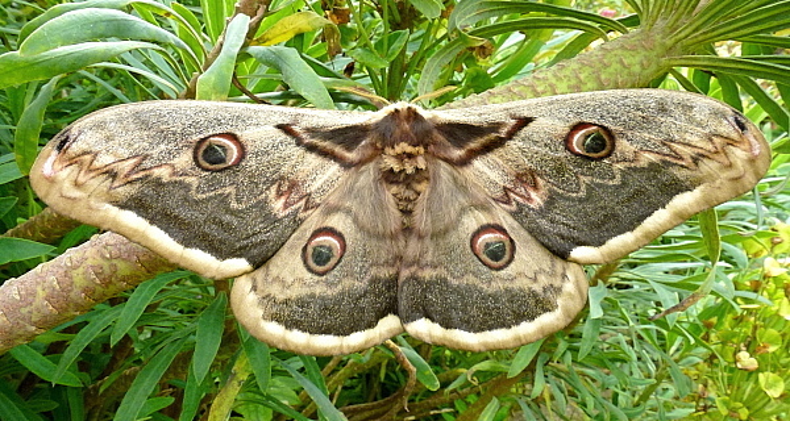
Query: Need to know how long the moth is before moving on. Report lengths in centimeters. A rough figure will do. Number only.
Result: 14
